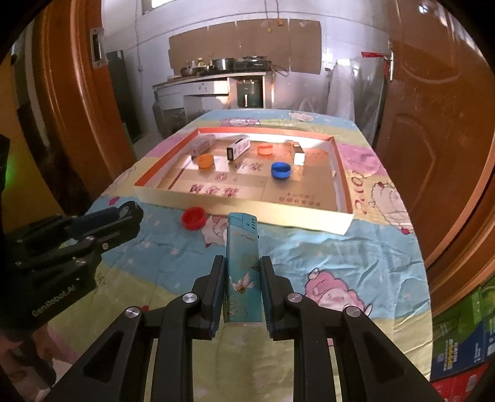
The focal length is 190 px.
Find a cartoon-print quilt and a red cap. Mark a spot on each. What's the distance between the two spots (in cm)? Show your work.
Cartoon-print quilt: pixel (372, 268), depth ≈ 16.5 cm
Red cap: pixel (193, 219), depth ≈ 22.9 cm
Offset across the image ≈ 20.6 cm
Depth offset = 22.9 − 16.5 = 6.4 cm
Straight-line distance = √(offset across the image² + depth offset²) = √(20.6² + 6.4²) = 21.6 cm
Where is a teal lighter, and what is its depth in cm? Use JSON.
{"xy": [243, 293], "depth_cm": 10.4}
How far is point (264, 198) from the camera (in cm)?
25.4
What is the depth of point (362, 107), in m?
1.224
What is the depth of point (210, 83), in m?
1.451
